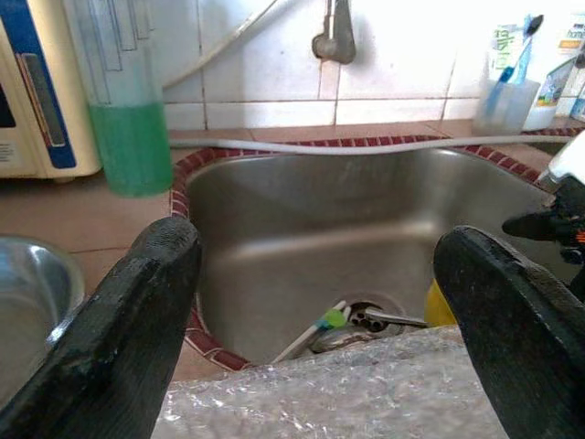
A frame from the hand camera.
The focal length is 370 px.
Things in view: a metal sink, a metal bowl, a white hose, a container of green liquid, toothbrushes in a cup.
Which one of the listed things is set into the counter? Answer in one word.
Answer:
Sink
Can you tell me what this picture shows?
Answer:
A gripper's two dark fingers reach toward a metal sink set in a tiled counter, with various household items around it.
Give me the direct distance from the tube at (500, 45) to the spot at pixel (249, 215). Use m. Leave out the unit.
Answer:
0.41
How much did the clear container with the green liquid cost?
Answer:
I can't tell from a photo.
